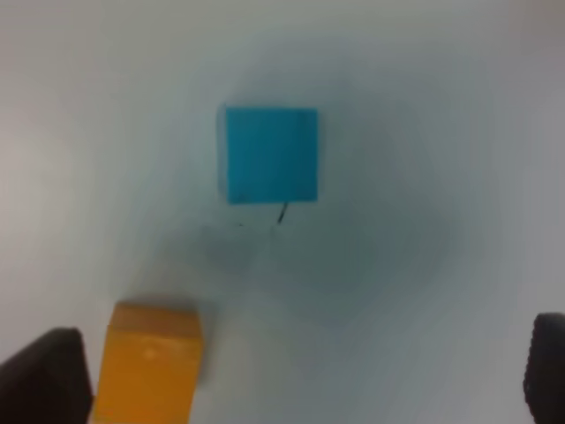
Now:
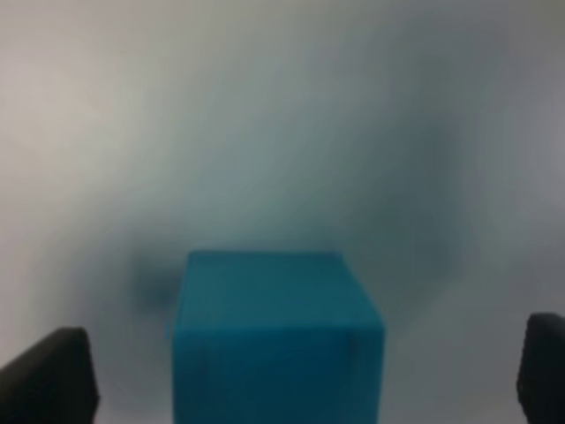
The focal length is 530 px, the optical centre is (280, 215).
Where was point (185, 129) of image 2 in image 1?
[211, 52]
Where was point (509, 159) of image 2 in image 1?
[375, 68]
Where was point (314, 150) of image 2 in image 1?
[276, 63]
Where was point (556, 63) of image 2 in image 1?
[392, 18]
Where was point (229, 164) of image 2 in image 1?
[234, 71]
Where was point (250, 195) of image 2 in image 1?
[245, 87]
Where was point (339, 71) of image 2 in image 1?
[286, 23]
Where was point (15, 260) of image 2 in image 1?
[126, 122]
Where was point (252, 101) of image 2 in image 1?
[244, 38]
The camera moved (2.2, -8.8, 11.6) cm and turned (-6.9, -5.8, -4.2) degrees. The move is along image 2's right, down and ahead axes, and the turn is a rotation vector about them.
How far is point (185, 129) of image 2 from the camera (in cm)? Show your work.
Match in image 1: (211, 52)
Lens distortion: small
Without the rotation = (211, 52) rotated by (6.9, 5.8, 4.2) degrees = (278, -22)
Parallax in y = -22 - 129 = -151 px
Pixels from centre = -22 - 215 = -237 px
Depth = (focal length * move down - pixels from centre * move ahead) / parallax = (530 * (-8.8) - (-237) * 11.6) / (-151) = (-4664 - (-2749.2)) / (-151) = -1914.8 / (-151) = 12.7 cm
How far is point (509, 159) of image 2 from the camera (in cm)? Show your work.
Match in image 1: (375, 68)
Lens distortion: small
Without the rotation = (375, 68) rotated by (6.9, 5.8, 4.2) degrees = (451, 2)
Parallax in y = 2 - 159 = -157 px
Pixels from centre = 2 - 215 = -213 px
Depth = (focal length * move down - pixels from centre * move ahead) / parallax = (530 * (-8.8) - (-213) * 11.6) / (-157) = (-4664 - (-2470.8)) / (-157) = -2193.2 / (-157) = 14.0 cm
